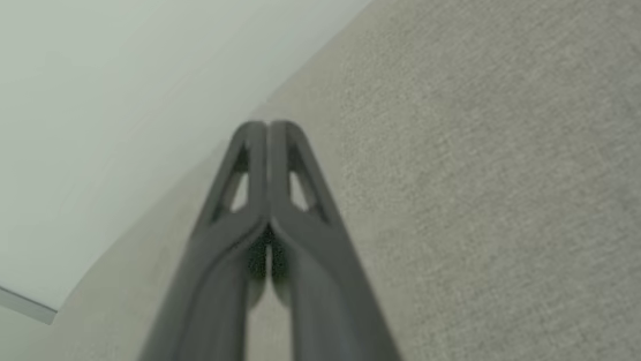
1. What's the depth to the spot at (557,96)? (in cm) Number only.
24.1
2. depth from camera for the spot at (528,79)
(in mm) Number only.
258
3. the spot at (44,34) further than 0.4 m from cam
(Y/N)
Y.
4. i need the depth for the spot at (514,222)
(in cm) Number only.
23.0
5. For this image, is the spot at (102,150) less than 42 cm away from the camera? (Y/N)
N.
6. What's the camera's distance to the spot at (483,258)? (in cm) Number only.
23.3
